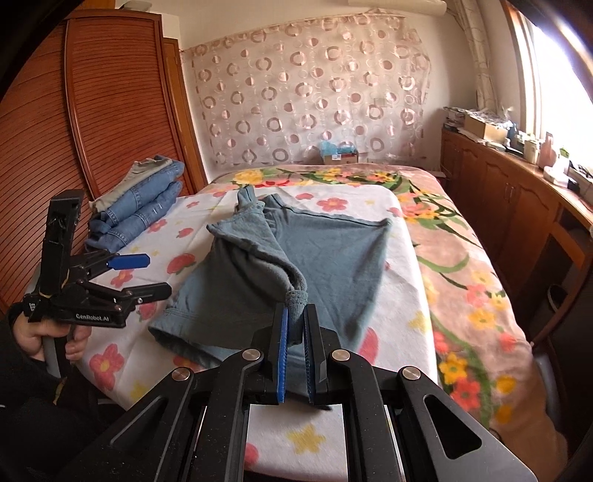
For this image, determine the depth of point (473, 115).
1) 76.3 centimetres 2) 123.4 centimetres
2
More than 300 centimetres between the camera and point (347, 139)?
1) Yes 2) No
2
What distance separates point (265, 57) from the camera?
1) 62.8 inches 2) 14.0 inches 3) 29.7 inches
1
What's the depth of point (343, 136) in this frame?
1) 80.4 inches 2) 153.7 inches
1
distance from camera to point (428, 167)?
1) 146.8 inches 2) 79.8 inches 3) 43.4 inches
2
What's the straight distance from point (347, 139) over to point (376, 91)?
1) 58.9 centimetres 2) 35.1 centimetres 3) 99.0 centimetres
1
